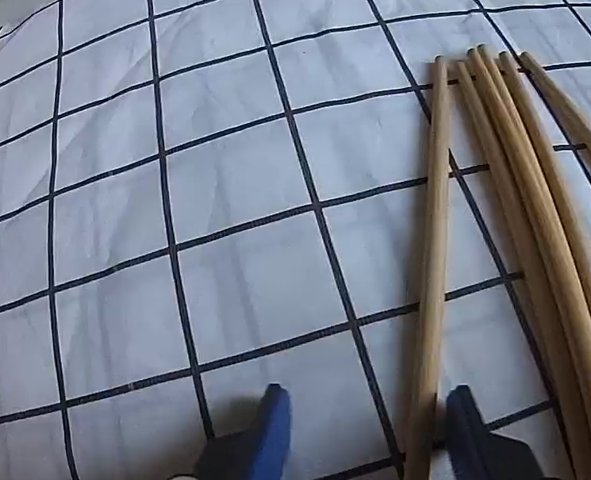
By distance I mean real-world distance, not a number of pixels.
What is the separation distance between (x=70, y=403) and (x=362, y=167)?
0.120 meters

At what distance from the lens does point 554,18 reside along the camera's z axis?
0.182 meters

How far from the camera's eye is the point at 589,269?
12.5cm

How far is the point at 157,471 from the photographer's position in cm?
12.2

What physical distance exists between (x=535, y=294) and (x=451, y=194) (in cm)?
4.1

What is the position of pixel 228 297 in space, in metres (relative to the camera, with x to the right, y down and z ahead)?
(-0.020, 0.017, 0.142)

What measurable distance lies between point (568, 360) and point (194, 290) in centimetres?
11.1

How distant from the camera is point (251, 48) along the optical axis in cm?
18.6

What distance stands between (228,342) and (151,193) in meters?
0.061

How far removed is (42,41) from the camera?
203 mm

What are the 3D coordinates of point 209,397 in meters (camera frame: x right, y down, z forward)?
(-0.025, 0.043, 0.129)

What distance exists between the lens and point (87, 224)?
16.1 centimetres

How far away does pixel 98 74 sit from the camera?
0.192 m

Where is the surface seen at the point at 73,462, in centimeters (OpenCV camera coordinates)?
(-7.0, 6.5, 12.6)

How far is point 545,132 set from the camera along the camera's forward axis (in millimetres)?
153

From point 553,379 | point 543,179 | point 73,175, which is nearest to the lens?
point 553,379

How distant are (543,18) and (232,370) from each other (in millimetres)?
194

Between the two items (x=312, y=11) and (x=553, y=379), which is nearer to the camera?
(x=553, y=379)

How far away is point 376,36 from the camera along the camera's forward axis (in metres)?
0.183

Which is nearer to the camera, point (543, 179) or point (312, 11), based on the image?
point (543, 179)

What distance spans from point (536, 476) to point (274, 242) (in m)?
0.099

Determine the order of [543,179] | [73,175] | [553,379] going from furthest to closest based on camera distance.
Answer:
[73,175]
[543,179]
[553,379]
